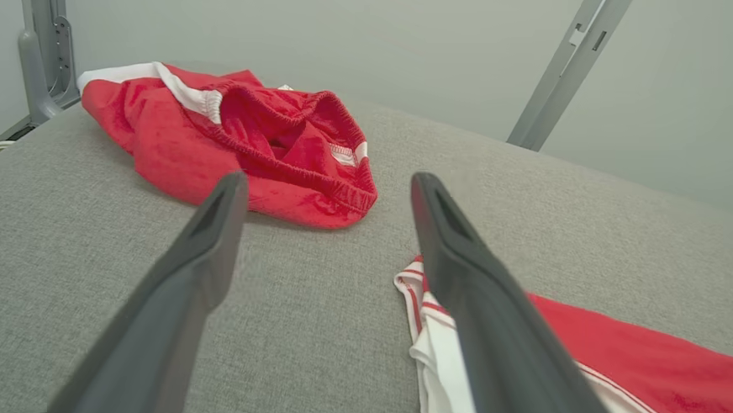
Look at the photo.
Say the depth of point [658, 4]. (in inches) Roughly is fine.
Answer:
The z-distance from the camera to point [658, 4] is 28 inches.
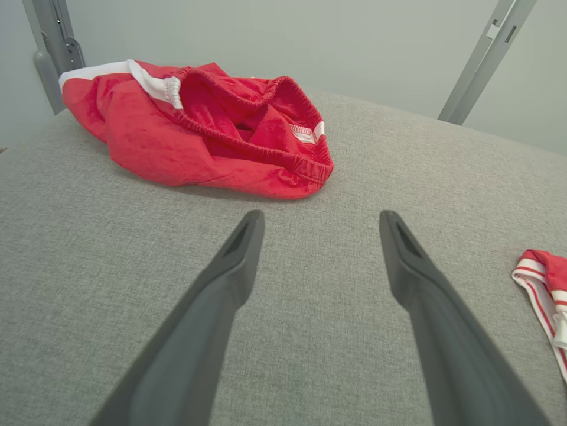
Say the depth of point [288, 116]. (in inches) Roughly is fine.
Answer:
The z-distance from the camera to point [288, 116] is 12 inches.
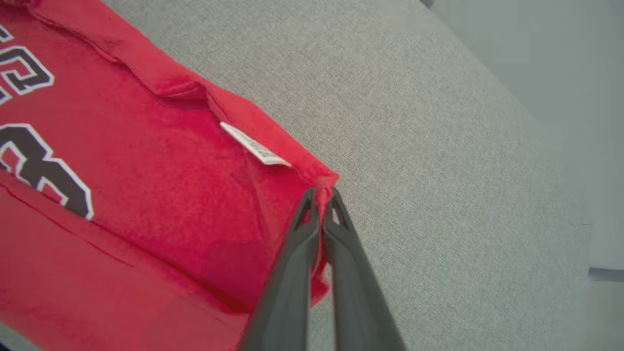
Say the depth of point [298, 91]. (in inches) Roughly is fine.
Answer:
The z-distance from the camera to point [298, 91] is 8 inches.
